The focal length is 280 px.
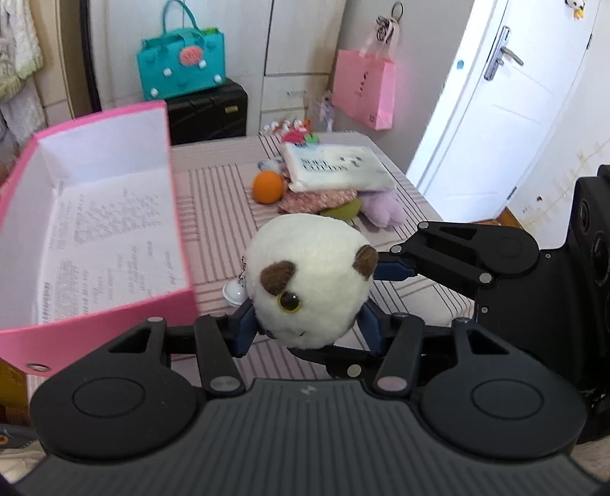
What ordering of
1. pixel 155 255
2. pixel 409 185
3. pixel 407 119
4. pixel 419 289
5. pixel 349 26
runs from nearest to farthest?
pixel 155 255, pixel 419 289, pixel 409 185, pixel 407 119, pixel 349 26

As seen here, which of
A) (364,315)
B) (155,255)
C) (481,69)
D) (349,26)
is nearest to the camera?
(364,315)

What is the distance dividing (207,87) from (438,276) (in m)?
0.977

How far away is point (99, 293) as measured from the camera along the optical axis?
234 mm

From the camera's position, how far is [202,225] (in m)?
0.325

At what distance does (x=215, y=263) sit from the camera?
0.963 feet

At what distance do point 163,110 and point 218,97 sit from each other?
2.123ft

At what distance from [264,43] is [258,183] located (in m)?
0.955

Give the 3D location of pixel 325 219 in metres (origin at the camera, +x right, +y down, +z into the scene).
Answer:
(0.010, -0.008, 0.147)

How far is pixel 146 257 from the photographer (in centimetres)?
27.6

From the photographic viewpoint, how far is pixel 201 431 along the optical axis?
41 mm

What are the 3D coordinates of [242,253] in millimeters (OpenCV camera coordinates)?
(-71, 20, 310)

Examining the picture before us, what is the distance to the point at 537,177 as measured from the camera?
122.8cm

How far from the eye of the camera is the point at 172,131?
0.848m

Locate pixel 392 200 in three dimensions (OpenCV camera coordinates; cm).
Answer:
(11.3, -4.7, 36.5)

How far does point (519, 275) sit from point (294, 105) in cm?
134.1

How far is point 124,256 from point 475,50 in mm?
994

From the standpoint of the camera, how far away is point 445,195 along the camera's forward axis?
1.155 m

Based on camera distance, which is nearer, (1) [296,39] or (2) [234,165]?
(2) [234,165]

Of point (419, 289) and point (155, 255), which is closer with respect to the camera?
point (155, 255)

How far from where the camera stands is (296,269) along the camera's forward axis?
122 mm

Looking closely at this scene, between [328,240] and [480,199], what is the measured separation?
1.488 metres

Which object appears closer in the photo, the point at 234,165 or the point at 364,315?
the point at 364,315
